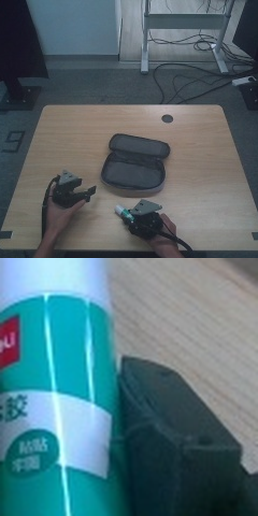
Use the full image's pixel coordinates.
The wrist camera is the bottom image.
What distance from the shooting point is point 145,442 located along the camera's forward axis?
0.083 metres

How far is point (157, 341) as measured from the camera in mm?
129

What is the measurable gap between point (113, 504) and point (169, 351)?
0.176 feet

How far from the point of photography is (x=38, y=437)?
0.083m

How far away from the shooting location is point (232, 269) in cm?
14.2

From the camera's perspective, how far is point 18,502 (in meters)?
0.079

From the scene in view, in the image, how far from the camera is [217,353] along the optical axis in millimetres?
129

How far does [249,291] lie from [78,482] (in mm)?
78

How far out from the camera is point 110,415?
90mm

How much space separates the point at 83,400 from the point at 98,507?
0.68 inches

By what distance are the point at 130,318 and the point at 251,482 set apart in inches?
2.56

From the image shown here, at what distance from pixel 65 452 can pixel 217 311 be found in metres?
0.067

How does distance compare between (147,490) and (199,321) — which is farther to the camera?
(199,321)

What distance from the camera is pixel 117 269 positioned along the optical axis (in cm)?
13.8

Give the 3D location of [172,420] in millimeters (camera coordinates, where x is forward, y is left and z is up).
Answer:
(80, -6, -5)

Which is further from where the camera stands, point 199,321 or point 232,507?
point 199,321

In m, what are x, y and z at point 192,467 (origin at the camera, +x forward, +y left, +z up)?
(0.075, -0.008, -0.011)

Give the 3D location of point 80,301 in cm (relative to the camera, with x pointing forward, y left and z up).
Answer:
(9.7, 0.9, 1.5)

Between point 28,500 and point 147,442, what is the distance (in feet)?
0.064

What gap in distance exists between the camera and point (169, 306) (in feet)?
0.440
